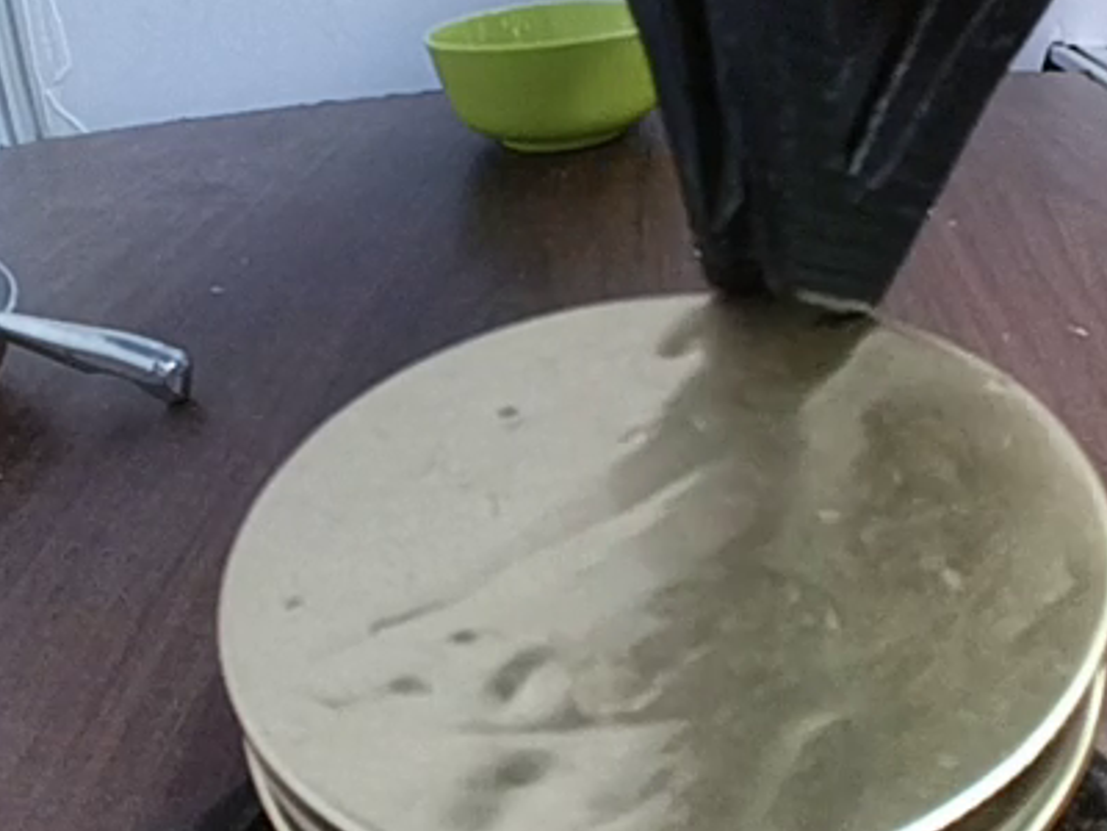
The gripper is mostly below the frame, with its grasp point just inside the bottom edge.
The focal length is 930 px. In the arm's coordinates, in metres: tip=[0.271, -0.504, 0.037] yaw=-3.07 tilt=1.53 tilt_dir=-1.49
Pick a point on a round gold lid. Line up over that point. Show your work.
Round gold lid: at (660, 605)
Spot straight below the gripper: (683, 798)
Offset right in the picture ≈ 0.001 m
Offset up in the picture ≈ -0.008 m (as if seen from straight overhead; perspective puts the point's pixel above the landing spot)
Picture right, in the arm's axes = (cos(yaw), sin(yaw)) = (cos(-3.07), sin(-3.07)) = (-0.997, -0.072)
Picture up, in the arm's axes = (-sin(yaw), cos(yaw)) = (0.072, -0.997)
Move = offset right · picture right + offset up · picture up = 0.001 · (-0.997, -0.072) + (-0.008) · (0.072, -0.997) = (-0.002, 0.008) m
Goal = tip + move = (0.271, -0.504) + (-0.002, 0.008) = (0.269, -0.496) m
Distance to move = √((-0.002)² + 0.008²) = 0.008 m
Lined up before moving (within 0.02 m)? 0.008 < 0.02, so yes
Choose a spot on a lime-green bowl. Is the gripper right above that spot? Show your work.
Lime-green bowl: at (549, 78)
Spot straight below the gripper: (683, 798)
Offset right in the picture ≈ -0.053 m
Offset up in the picture ≈ 0.303 m
Picture right, in the arm's axes = (cos(yaw), sin(yaw)) = (cos(-3.07), sin(-3.07)) = (-0.997, -0.072)
Picture up, in the arm's axes = (-sin(yaw), cos(yaw)) = (0.072, -0.997)
Move = offset right · picture right + offset up · picture up = -0.053 · (-0.997, -0.072) + 0.303 · (0.072, -0.997) = (0.075, -0.298) m
Goal = tip + move = (0.271, -0.504) + (0.075, -0.298) = (0.346, -0.802) m
Distance to move = √(0.075² + (-0.298)²) = 0.307 m
Lined up (within 0.02 m)? 0.307 ≥ 0.02, so no
